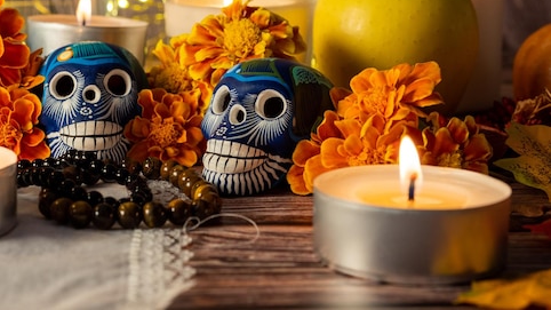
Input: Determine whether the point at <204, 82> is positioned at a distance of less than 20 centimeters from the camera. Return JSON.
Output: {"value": false}
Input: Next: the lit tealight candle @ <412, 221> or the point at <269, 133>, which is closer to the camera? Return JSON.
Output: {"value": "lit tealight candle @ <412, 221>"}
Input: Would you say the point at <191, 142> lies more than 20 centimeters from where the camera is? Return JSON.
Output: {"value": true}
